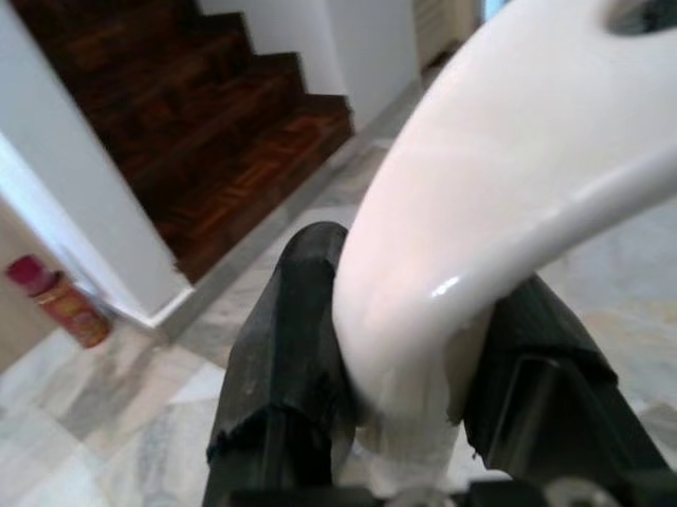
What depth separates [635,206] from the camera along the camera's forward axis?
0.061m

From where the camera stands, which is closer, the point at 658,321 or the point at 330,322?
the point at 330,322

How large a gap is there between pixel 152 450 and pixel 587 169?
1062mm

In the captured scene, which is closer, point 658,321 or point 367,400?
point 367,400

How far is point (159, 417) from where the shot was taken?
978mm

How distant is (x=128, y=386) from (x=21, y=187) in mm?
523

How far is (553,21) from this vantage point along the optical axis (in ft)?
0.226

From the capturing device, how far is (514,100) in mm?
70

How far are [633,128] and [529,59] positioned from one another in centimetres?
2.1

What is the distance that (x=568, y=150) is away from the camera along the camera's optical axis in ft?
0.205

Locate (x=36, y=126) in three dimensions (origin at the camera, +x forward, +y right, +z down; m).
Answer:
(0.826, -0.583, -0.235)

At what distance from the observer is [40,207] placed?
946mm

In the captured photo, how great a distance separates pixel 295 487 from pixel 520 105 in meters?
0.074

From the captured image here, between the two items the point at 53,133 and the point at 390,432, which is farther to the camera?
the point at 53,133

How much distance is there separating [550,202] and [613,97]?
0.055 feet

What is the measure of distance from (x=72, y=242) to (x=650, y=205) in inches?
45.31

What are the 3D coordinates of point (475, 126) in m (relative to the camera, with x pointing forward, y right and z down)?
(0.074, 0.023, -0.021)

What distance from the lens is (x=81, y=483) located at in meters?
0.901

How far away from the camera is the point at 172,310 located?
1125 mm

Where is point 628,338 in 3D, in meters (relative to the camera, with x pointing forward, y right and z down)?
(0.851, 0.576, 0.180)

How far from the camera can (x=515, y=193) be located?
0.066 metres
